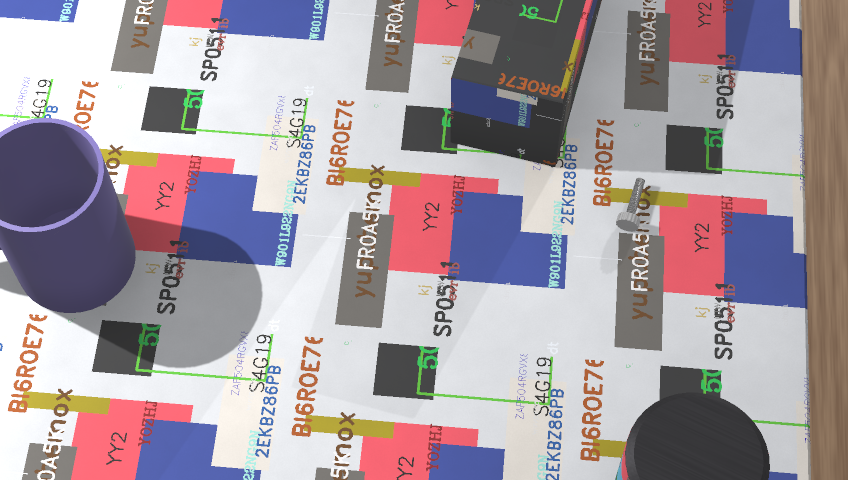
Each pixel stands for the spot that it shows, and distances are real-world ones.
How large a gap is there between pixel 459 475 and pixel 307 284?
154 mm

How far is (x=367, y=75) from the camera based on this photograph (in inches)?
41.39

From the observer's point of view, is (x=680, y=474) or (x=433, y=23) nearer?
(x=680, y=474)

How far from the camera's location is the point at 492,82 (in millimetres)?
956

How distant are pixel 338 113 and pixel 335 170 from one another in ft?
0.141

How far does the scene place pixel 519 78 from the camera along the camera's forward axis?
0.957 m

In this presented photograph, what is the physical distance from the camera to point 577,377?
3.121 ft

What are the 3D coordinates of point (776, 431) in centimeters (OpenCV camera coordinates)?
(20.7, 11.3, 93.5)

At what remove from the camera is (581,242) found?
0.993 meters

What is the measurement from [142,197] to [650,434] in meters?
0.375

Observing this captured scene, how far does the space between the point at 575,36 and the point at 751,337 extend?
0.212 metres

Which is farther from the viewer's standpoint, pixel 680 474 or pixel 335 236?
pixel 335 236

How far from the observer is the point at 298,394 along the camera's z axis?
0.948 metres

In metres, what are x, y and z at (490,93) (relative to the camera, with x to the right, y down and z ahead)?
(0.040, -0.089, 0.962)

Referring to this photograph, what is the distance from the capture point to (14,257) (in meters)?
0.918

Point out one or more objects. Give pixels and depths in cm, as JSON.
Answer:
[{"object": "bolt", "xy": [630, 216], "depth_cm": 98.5}]

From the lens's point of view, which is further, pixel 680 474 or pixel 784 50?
pixel 784 50

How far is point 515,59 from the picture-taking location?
96.4cm
